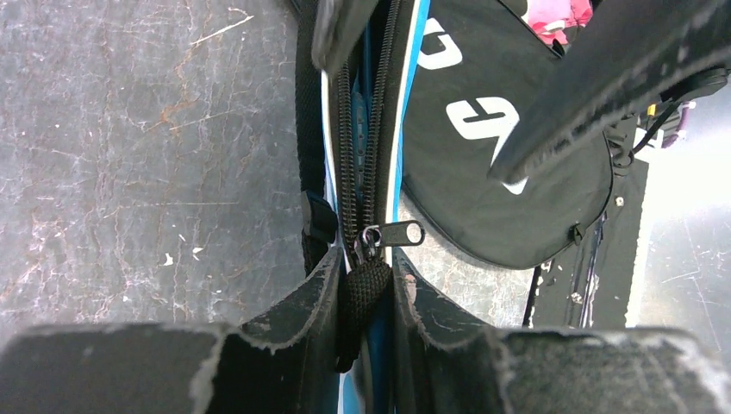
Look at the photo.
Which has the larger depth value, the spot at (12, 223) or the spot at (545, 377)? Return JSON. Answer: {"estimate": "spot at (12, 223)"}
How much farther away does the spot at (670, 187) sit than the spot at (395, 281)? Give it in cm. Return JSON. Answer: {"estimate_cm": 34}
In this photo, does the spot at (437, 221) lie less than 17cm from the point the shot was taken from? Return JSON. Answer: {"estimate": false}
